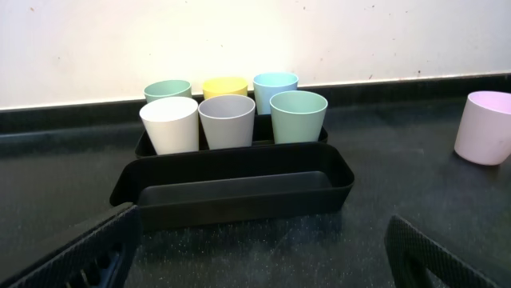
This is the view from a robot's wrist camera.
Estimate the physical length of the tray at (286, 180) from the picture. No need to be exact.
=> 10 in.
